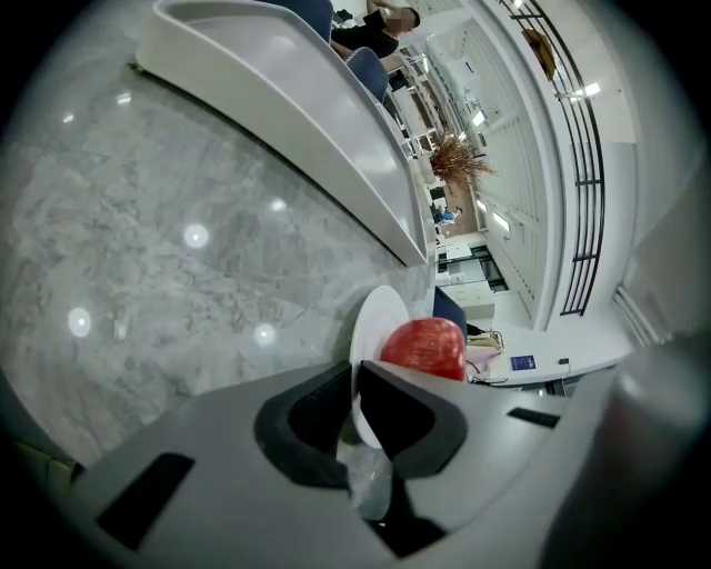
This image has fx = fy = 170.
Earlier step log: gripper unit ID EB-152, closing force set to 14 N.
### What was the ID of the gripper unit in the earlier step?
The gripper unit ID was EB-152.

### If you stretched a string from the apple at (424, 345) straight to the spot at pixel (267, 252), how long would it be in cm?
13 centimeters

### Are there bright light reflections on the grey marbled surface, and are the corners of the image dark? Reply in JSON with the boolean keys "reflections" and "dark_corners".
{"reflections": true, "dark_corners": true}

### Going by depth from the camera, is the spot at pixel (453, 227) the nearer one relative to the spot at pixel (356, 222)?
nope

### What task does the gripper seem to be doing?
Gripping or moving a plate

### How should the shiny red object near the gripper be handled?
Hold it gently and steadily so that it doesn't get bruised or roll away.

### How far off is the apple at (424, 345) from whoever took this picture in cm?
12 centimeters

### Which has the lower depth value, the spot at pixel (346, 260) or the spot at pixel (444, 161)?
the spot at pixel (346, 260)

